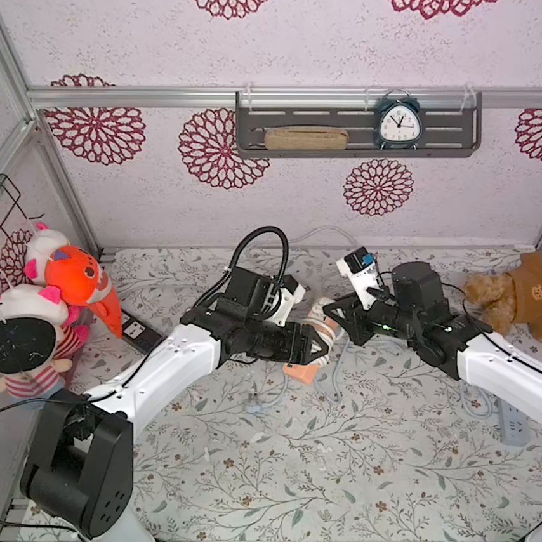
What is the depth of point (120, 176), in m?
1.111
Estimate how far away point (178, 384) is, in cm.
56.5
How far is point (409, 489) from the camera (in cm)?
85.7
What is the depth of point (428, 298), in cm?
64.9
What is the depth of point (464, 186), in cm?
115.2
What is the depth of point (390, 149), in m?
0.930
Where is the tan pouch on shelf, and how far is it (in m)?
(275, 138), 0.897 m
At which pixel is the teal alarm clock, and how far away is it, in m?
(398, 129), 0.917 m
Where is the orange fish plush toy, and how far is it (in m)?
(80, 280), 0.908 m
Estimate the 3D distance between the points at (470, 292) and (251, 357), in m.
0.523
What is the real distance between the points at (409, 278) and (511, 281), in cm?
51.4
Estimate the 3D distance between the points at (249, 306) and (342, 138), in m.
0.408
